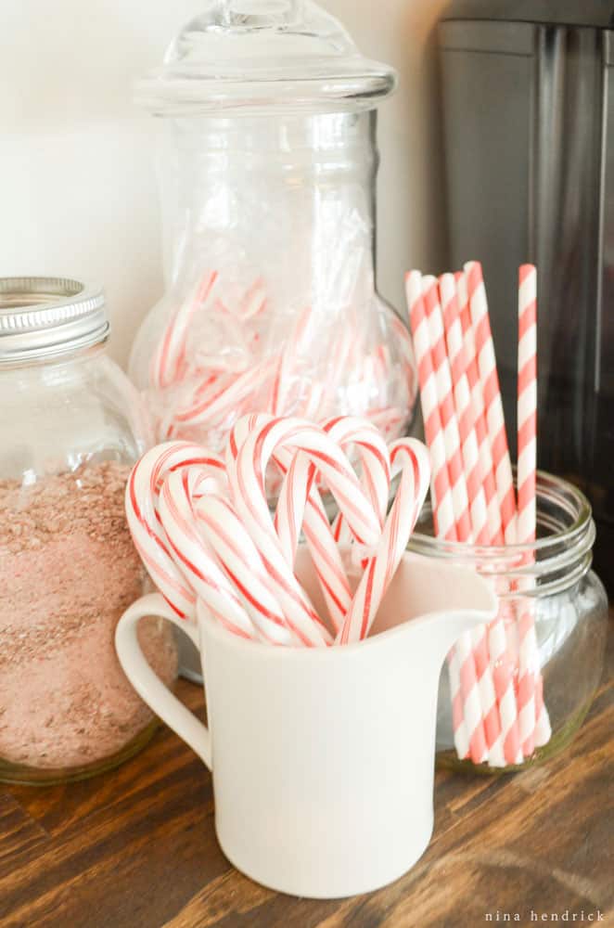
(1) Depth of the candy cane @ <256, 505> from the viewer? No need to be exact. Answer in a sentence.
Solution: The candy cane @ <256, 505> lies at roughly 21 inches from the camera.
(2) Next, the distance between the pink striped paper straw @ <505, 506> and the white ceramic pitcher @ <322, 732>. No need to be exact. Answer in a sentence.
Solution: The pink striped paper straw @ <505, 506> and the white ceramic pitcher @ <322, 732> are 5 inches apart.
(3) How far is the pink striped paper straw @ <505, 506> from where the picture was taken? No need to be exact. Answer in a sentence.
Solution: From the viewpoint of this photo, the pink striped paper straw @ <505, 506> is 24 inches away.
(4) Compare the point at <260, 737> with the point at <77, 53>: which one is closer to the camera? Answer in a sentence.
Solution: Comparing the point at <260, 737> with the point at <77, 53>, the nearer to the camera is the point at <260, 737>.
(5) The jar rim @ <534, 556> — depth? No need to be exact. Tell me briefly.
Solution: The jar rim @ <534, 556> is at a depth of 24 inches.
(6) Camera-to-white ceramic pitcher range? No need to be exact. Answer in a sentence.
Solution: In camera coordinates, the white ceramic pitcher has a depth of 21 inches.
